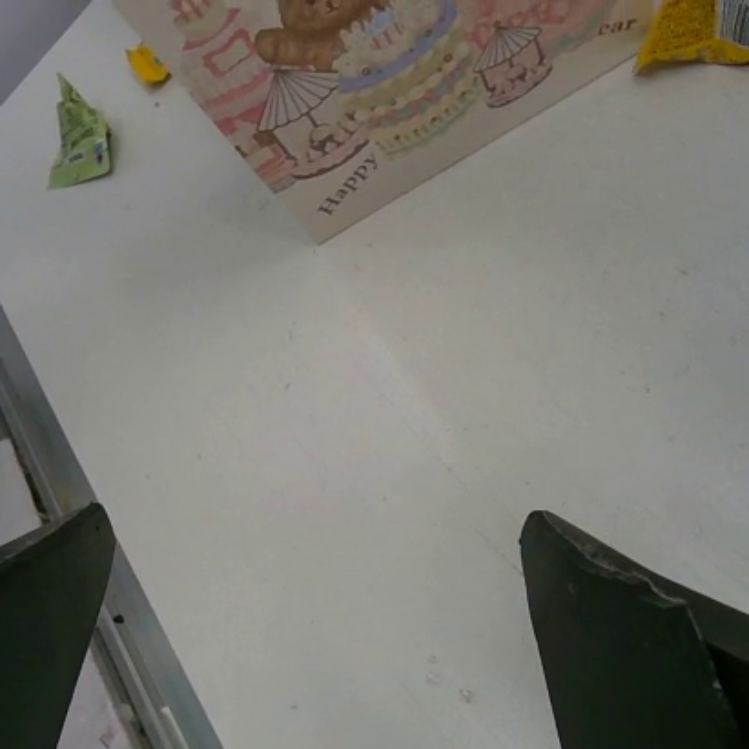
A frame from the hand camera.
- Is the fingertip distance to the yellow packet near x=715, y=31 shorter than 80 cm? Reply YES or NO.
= YES
